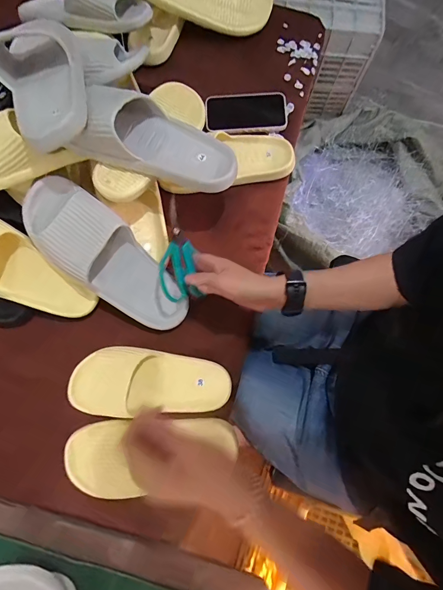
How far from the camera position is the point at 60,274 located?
511 mm

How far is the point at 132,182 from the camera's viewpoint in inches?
18.48

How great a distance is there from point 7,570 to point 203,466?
33.8cm

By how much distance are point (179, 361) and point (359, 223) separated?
0.676 meters

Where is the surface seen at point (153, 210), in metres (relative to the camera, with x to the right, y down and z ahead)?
(-0.117, -0.146, 0.558)

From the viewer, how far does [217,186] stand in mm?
465

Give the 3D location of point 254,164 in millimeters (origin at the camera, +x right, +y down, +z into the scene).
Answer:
(59, -232, 565)

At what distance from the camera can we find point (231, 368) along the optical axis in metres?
0.587

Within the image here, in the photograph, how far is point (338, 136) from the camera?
97.3 centimetres

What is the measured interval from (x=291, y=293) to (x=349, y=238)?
1.903ft

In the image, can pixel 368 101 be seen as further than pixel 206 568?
Yes

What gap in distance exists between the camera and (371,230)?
893 mm

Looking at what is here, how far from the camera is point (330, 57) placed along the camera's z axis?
0.794 meters

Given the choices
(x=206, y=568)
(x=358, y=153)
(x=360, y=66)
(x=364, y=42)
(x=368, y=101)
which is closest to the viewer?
(x=206, y=568)

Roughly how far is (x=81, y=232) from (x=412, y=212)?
2.966 feet

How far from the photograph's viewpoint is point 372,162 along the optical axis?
0.955 meters

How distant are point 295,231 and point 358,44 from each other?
0.462 meters

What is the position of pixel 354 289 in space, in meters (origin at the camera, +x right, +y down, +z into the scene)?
(0.167, -0.008, 0.399)

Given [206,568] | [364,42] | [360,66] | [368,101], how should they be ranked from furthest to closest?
[368,101], [360,66], [364,42], [206,568]

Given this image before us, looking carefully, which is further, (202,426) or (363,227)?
(363,227)

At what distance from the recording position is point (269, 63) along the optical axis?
608mm

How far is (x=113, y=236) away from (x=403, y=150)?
0.942 m
